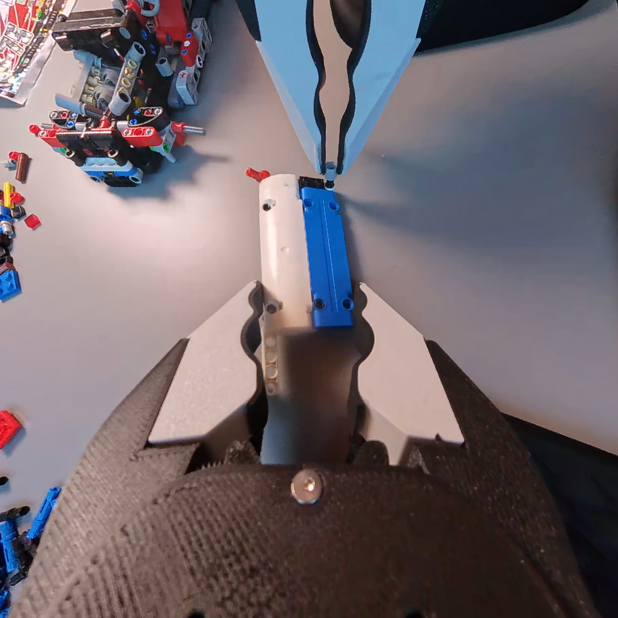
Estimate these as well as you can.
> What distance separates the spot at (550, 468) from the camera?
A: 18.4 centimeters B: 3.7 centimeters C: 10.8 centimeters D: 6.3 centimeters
C
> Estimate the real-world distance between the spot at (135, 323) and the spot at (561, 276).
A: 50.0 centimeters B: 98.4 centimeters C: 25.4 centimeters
C
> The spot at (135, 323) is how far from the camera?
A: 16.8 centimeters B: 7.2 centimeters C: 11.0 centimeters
A
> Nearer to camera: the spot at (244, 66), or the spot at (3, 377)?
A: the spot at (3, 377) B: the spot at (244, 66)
A
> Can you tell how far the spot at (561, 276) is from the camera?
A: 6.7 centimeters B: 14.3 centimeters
B
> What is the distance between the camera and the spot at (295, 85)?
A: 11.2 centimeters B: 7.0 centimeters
A
